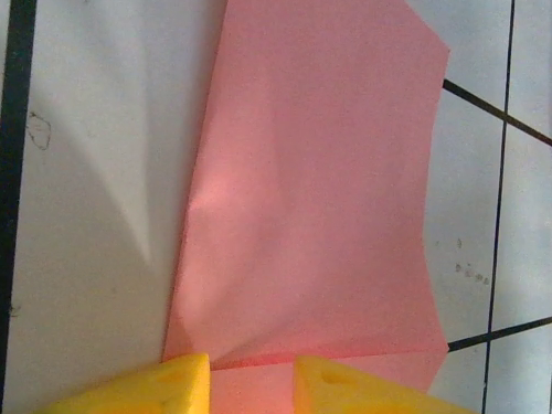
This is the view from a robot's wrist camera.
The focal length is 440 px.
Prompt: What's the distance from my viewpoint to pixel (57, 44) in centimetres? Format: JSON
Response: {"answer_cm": 7.3}

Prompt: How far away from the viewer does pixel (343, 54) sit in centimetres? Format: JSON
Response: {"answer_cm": 12.6}

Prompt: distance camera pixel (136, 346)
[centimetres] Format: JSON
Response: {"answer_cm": 8.4}

